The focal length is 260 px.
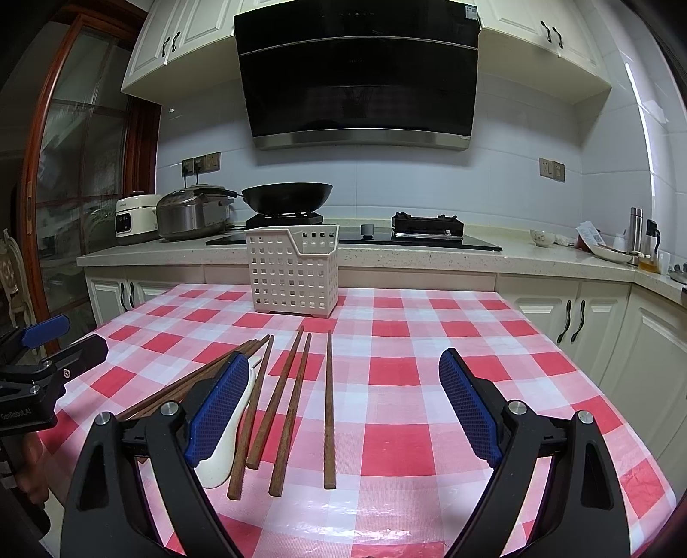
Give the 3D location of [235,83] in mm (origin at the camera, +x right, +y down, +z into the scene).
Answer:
(-560, -1025, 980)

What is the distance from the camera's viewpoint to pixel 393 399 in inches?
9.50

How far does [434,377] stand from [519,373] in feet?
0.367

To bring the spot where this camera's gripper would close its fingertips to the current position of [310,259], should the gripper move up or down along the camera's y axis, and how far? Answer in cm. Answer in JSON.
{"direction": "up", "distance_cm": 7.6}

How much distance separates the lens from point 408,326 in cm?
40.0

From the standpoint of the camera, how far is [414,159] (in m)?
1.019

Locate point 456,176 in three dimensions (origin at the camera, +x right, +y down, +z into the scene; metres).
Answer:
(0.484, -0.469, 1.015)

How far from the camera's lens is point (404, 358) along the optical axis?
1.026 feet

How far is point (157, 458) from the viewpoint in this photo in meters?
0.045

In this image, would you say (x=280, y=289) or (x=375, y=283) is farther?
(x=375, y=283)

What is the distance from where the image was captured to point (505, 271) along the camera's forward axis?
52.0cm

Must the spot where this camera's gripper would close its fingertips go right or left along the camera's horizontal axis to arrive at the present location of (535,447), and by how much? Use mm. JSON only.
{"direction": "right", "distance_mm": 52}

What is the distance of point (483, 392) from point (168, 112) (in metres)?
1.789

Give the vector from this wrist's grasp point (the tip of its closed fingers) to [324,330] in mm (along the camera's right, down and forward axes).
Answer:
(-32, 33, 265)

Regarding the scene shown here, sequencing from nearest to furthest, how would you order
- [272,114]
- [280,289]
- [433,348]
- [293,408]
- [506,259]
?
1. [293,408]
2. [433,348]
3. [280,289]
4. [506,259]
5. [272,114]

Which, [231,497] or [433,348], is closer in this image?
[231,497]

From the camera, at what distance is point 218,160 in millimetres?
1108

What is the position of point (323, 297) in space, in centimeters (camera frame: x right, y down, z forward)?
(-3.5, 2.2, 42.7)

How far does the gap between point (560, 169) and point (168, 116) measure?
2.151 meters

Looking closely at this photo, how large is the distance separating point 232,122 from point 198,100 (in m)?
0.314

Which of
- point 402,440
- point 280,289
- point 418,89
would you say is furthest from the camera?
point 418,89

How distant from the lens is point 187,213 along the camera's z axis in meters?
0.830

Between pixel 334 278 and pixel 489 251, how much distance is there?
1.272ft

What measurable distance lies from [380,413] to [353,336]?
161 millimetres

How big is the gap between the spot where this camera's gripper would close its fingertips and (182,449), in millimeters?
90

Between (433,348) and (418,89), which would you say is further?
(418,89)

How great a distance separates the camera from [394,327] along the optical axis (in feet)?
1.315
